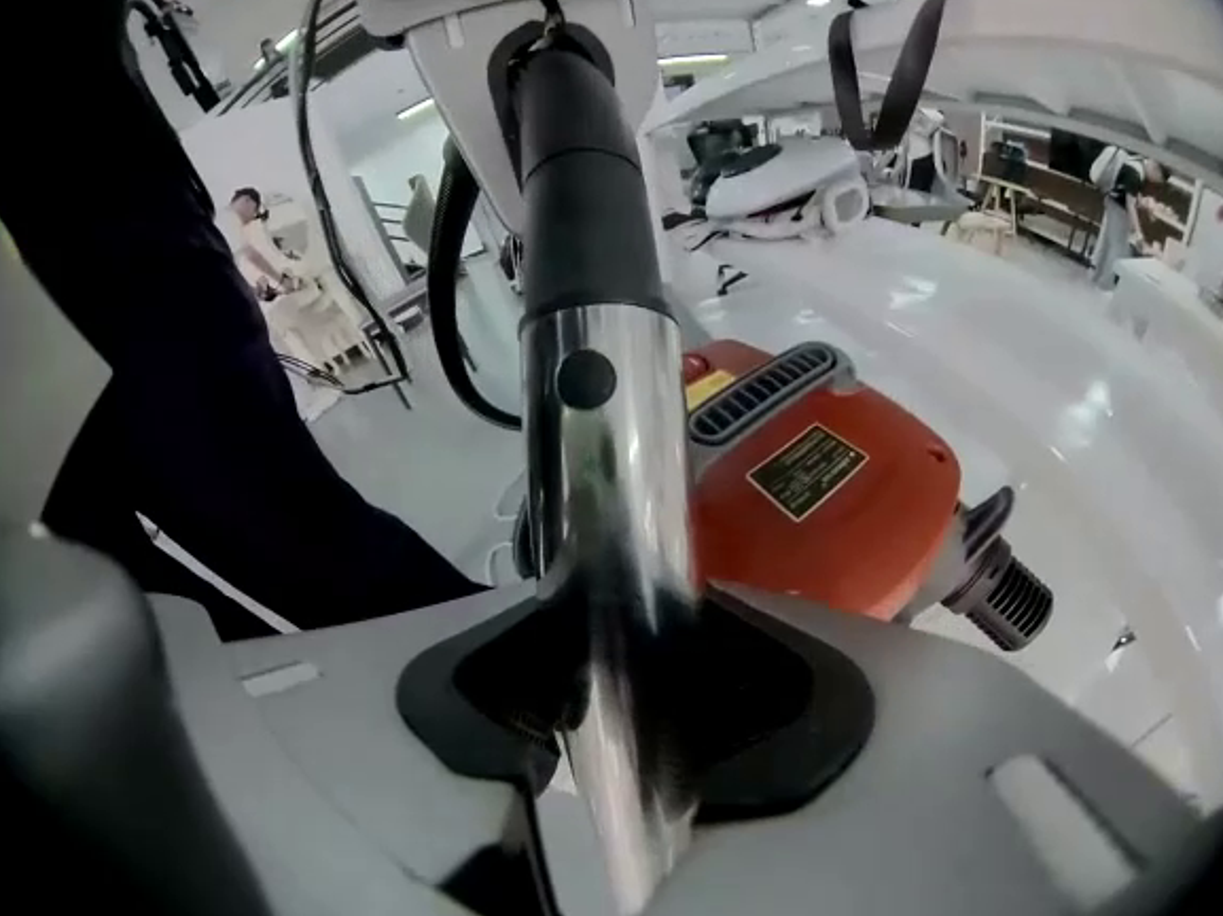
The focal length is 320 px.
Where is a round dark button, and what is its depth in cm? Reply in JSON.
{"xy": [588, 374], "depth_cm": 7.8}
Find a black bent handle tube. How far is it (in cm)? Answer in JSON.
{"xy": [588, 223], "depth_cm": 8.8}
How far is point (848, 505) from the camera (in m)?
0.138
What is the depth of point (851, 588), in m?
0.110
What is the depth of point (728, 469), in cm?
17.5
